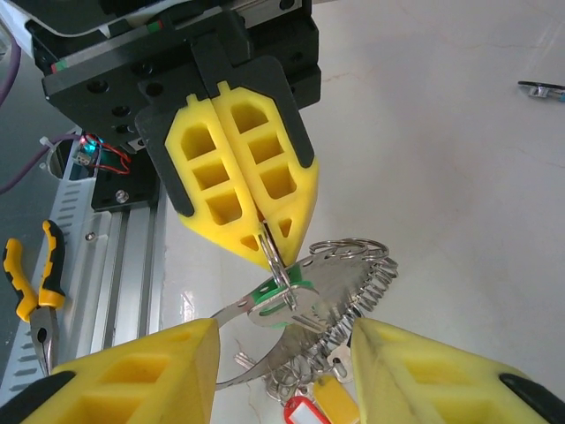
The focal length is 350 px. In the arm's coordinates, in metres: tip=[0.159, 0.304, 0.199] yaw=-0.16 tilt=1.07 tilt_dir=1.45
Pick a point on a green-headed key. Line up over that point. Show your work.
Green-headed key: pixel (267, 298)
Where the gripper would land: (304, 404)
Gap right in the image ≈ -0.008 m
Gap up in the image ≈ 0.020 m
Image right, in the arm's axes = (cos(yaw), sin(yaw)) = (cos(-0.16), sin(-0.16)) = (0.987, -0.159)
Image up, in the arm's axes = (-sin(yaw), cos(yaw)) = (0.159, 0.987)
Move = gap right × image right + gap up × image up = -0.008 × (0.987, -0.159) + 0.020 × (0.159, 0.987) = (-0.005, 0.021) m
Target = tip + move = (0.159, 0.304) + (-0.005, 0.021) = (0.154, 0.325) m
Length of the move = √((-0.005)² + 0.021²) = 0.022 m
Lined up before the move (within 0.02 m)? 0.022 ≥ 0.02, so no
